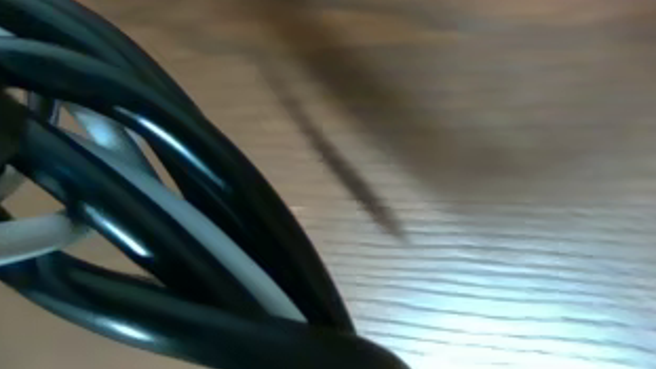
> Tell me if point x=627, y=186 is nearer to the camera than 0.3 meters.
yes
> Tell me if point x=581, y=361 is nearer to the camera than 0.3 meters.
yes
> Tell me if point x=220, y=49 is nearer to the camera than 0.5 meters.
yes
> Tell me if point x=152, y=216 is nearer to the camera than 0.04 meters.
no
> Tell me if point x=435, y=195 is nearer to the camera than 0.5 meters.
yes
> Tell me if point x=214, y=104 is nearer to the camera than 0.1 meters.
no
